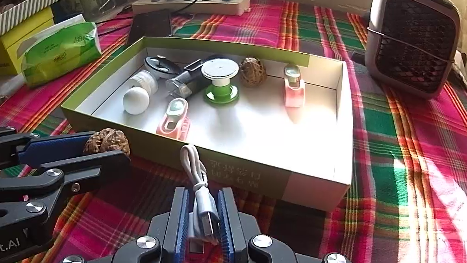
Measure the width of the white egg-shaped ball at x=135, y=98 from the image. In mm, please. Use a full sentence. The white egg-shaped ball at x=135, y=98 is approximately 26 millimetres in width.
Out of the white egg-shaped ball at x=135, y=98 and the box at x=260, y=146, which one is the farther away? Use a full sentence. Between the white egg-shaped ball at x=135, y=98 and the box at x=260, y=146, the object deeper in the scene is the white egg-shaped ball.
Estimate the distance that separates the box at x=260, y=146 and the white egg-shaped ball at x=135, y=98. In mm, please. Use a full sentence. The distance of the box at x=260, y=146 from the white egg-shaped ball at x=135, y=98 is about 120 millimetres.
